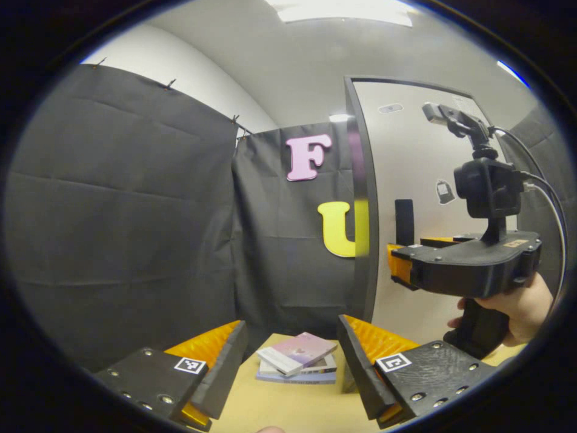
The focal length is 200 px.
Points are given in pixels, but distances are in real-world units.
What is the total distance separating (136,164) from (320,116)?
2.274 metres

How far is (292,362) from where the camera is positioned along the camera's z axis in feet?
1.296

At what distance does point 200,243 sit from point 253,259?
0.928ft

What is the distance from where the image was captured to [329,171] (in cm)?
97.7

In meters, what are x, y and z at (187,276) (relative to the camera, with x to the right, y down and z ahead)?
(-0.436, 0.294, 0.719)

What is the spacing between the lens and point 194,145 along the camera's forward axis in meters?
0.823

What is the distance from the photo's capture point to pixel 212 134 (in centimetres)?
94.6

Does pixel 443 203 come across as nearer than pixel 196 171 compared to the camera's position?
Yes

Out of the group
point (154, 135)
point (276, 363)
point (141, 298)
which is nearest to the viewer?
point (276, 363)

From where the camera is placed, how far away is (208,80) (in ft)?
3.460

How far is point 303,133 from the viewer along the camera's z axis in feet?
3.516

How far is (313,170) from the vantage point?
3.302 ft

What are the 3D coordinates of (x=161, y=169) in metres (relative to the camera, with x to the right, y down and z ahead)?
(-0.518, -0.221, 0.650)

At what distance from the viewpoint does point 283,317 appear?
85.4cm

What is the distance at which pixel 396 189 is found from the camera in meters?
0.276

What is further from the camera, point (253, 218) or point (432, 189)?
point (253, 218)

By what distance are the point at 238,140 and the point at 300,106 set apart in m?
1.291

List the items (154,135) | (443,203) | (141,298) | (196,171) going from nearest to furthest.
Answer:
(443,203)
(141,298)
(154,135)
(196,171)

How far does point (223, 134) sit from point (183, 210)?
607mm

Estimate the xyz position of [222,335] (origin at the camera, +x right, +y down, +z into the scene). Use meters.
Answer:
(-0.045, 0.093, 0.104)

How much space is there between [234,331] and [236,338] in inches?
0.40

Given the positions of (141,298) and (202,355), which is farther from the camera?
(141,298)

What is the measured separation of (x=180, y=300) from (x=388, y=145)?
3.006 feet
